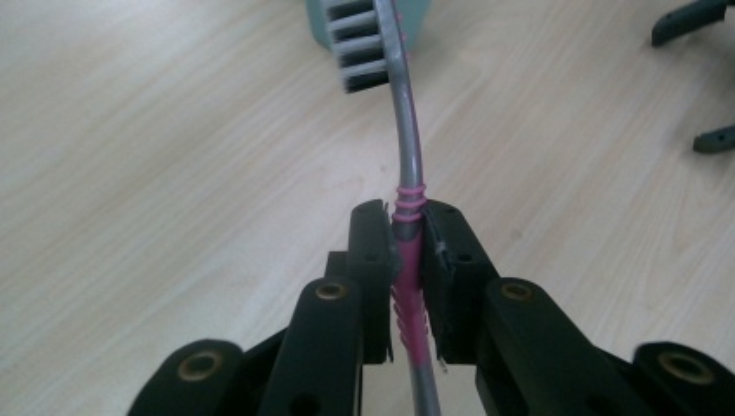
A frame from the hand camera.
Relative to the camera, the surface at [434, 144] sits at a depth of 23.0 centimetres.
Relative to the camera, the surface at [234, 366] sits at a depth of 5.6 centimetres.
Relative to the camera, the surface at [638, 71] sits at a depth of 26.7 centimetres.
Relative to the camera, the surface at [576, 19] sits at a depth of 27.6 centimetres.
Relative to the camera, the surface at [616, 189] sits at a depth of 23.3 centimetres.
Relative to the camera, the surface at [368, 229] sits at a depth of 9.2 centimetres.
From the lens, the surface at [567, 148] is about 23.9 centimetres away.
The actual distance between the surface at [368, 229] and the surface at [567, 148] is close to 19.9 centimetres.
